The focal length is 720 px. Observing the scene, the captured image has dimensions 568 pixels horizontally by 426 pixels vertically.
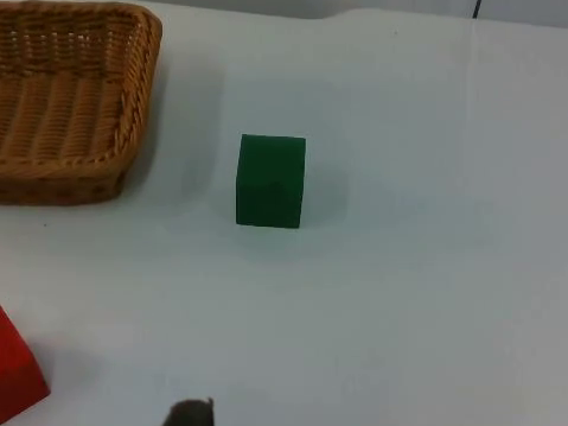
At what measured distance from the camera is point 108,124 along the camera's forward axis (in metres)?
0.600

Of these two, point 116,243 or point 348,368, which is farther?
point 116,243

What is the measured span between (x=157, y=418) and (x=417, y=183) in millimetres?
277

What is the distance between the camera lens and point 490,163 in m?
0.599

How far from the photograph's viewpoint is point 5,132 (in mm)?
591

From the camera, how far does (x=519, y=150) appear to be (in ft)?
2.003

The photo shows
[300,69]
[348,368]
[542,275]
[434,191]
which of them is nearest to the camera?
[348,368]

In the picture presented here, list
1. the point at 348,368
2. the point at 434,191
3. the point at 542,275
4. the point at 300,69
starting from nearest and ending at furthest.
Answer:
1. the point at 348,368
2. the point at 542,275
3. the point at 434,191
4. the point at 300,69

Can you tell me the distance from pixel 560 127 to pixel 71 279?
0.418m

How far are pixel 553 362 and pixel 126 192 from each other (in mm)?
331

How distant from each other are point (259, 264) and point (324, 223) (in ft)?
0.206

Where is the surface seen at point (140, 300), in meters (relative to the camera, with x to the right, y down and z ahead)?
(-0.100, 0.061, 0.499)

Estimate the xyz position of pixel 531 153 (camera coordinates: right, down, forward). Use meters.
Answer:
(0.201, -0.048, 0.608)

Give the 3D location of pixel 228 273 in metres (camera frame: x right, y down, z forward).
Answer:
(-0.040, 0.044, 0.517)

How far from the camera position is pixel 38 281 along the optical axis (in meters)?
0.506

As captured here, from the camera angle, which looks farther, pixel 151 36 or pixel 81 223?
pixel 151 36

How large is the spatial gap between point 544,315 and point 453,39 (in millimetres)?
310

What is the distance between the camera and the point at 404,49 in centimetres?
69.7

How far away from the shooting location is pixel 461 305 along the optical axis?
506 millimetres

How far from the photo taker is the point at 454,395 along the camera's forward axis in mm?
460

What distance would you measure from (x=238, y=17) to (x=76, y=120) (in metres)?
0.210

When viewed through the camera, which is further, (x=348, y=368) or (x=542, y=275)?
(x=542, y=275)

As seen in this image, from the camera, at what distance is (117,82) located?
0.634 metres
